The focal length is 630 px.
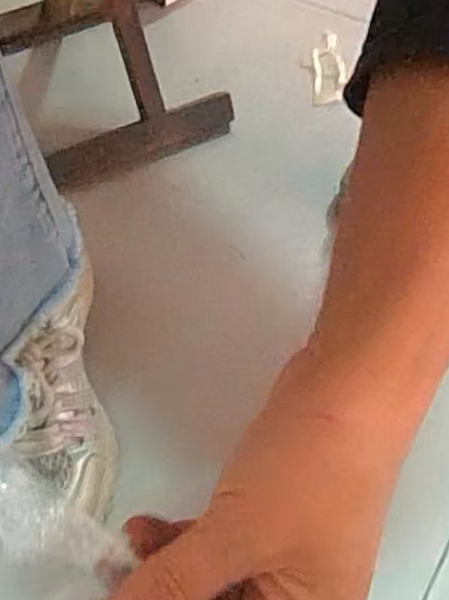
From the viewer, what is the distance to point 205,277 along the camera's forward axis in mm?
554

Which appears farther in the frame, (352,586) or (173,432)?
(173,432)

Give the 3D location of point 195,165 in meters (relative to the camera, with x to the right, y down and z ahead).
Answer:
(-0.030, -0.125, 0.607)

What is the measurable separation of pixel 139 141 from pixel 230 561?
0.481 m

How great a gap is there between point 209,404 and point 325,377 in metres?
0.325

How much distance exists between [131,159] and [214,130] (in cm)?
8.5

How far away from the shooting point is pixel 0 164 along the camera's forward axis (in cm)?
25.3

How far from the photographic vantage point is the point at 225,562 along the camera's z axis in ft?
0.563

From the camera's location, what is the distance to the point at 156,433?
0.478 meters

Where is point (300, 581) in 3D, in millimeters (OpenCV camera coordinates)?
(21, 78, 173)

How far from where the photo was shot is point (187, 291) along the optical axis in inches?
21.49

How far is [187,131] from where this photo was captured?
0.606 metres

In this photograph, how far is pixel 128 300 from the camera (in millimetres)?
529

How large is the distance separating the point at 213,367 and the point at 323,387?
13.31 inches

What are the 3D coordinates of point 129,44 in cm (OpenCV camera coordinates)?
(-8.8, -22.7, 57.7)

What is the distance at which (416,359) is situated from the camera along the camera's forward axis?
18.0 cm

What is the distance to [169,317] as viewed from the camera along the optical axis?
1.741 feet

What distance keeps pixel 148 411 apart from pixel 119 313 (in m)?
0.088

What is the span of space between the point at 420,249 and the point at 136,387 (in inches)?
13.41
